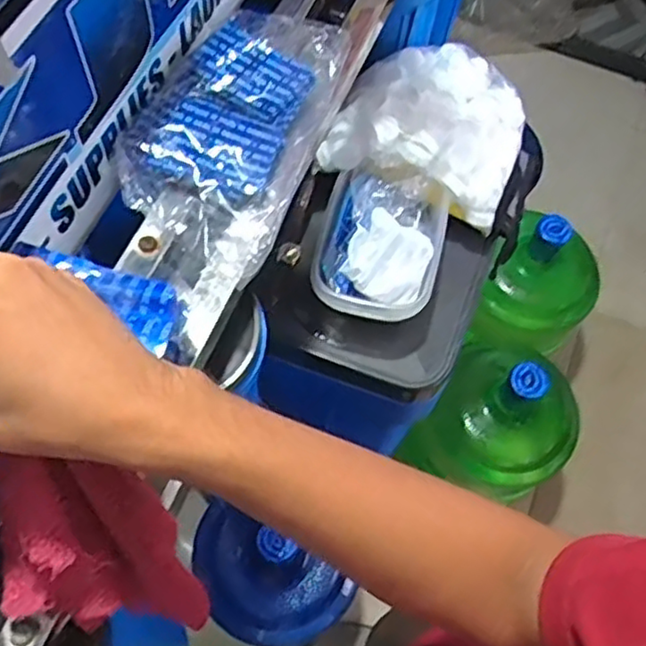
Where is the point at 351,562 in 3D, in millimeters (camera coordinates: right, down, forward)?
(14, 117, 338)

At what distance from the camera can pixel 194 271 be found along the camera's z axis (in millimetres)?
466

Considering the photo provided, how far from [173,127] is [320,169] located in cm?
27.4

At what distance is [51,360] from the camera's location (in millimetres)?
268

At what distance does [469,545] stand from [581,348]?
1738mm

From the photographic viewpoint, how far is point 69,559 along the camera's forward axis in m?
0.33

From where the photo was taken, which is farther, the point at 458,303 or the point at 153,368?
the point at 458,303

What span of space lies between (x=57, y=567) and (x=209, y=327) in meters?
0.18

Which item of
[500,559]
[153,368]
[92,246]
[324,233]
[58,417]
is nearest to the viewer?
[58,417]

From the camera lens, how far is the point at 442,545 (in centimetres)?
34.7

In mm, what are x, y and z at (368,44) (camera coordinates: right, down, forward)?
(40, -248, 610)

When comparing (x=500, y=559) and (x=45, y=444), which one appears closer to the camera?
(x=45, y=444)

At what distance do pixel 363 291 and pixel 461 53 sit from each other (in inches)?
13.46

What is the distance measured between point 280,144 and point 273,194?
0.136ft

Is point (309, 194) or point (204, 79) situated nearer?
point (204, 79)

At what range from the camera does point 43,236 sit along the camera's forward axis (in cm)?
45.4

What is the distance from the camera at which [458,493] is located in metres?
0.37

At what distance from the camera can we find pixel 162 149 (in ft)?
1.55

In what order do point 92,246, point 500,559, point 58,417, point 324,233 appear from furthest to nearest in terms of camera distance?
1. point 324,233
2. point 92,246
3. point 500,559
4. point 58,417

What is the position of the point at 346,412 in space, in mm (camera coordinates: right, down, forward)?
(29, 112, 863)

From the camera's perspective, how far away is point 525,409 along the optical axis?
1164 millimetres

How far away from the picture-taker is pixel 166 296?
38.6 centimetres

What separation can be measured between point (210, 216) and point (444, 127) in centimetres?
36.1
